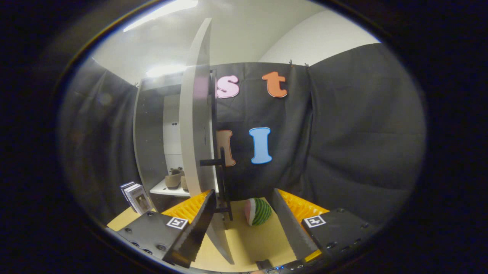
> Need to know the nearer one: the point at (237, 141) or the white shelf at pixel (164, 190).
white shelf at pixel (164, 190)
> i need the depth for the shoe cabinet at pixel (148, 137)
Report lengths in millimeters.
488
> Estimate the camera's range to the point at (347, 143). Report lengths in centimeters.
60.7
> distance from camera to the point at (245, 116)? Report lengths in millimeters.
948
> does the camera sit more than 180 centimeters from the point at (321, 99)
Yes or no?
no
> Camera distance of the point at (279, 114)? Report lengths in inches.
37.3
